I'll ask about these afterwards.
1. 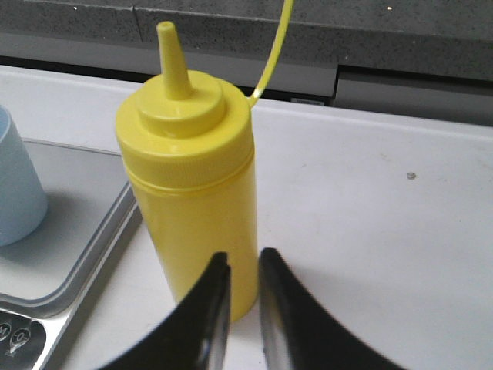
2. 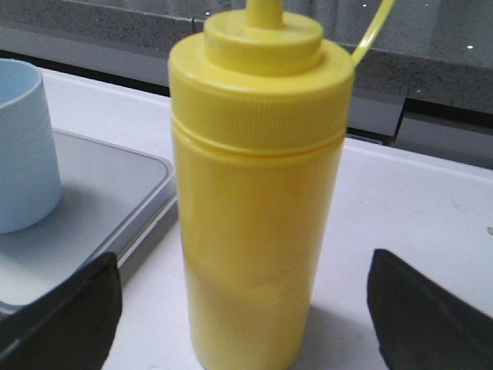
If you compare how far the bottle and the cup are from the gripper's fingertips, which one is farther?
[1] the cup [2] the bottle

[1] the cup

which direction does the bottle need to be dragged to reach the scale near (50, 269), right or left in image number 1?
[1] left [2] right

[1] left

